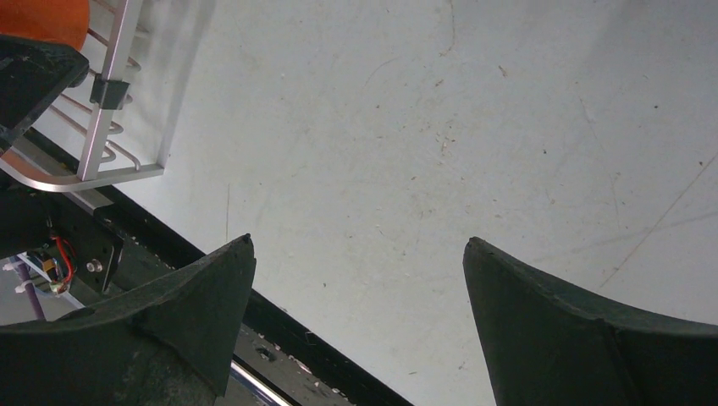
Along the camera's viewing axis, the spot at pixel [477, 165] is 23.2 cm out.
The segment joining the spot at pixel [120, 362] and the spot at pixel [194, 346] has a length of 3.0 cm.
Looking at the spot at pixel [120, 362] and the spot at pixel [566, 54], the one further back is the spot at pixel [566, 54].
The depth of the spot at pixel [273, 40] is 25.6 cm.
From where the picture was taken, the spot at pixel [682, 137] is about 19.5 cm away.
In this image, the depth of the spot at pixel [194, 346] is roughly 9.5 cm.
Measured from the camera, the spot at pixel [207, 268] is 10.5 cm away.
